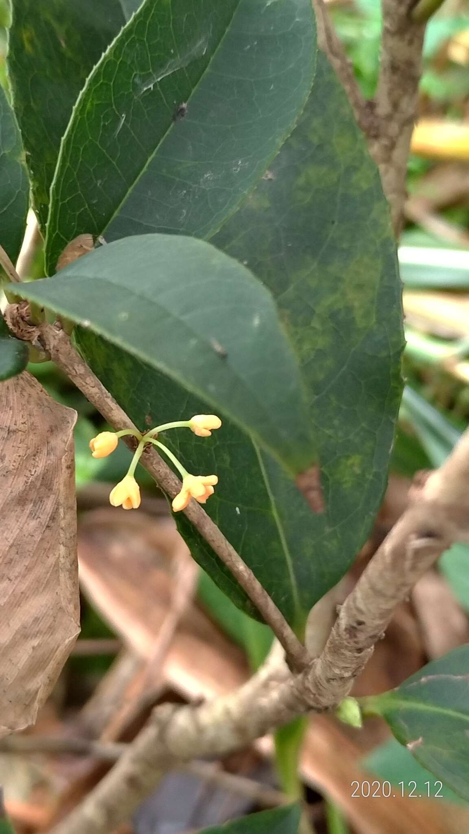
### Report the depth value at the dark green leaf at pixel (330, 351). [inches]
Approx. 8.1 in

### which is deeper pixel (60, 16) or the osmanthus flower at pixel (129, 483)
Pixel (60, 16)

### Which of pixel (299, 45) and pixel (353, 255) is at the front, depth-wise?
Pixel (299, 45)

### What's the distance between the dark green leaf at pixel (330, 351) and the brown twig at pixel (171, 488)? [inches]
Approx. 1.9 in

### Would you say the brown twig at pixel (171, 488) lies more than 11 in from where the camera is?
No

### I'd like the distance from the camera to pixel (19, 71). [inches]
Approx. 7.3 in

